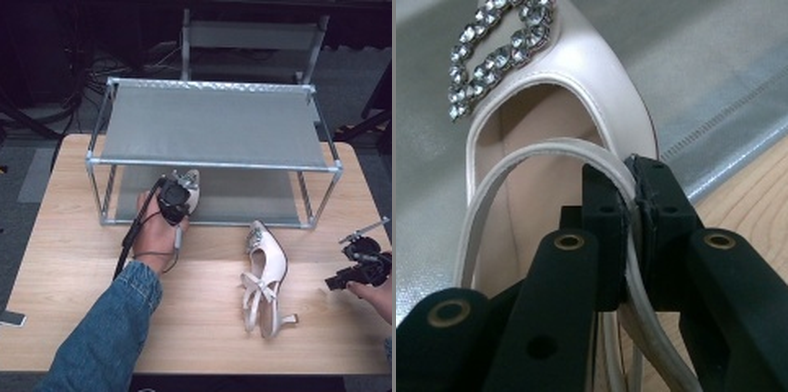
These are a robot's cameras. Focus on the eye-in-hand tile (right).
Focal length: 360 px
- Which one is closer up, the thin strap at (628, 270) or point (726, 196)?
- the thin strap at (628, 270)
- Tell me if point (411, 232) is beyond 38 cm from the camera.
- no
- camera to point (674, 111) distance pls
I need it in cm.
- 18.3 cm
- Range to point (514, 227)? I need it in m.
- 0.173 m
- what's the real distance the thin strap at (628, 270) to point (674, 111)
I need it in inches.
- 4.7 in
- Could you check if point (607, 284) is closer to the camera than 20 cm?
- yes
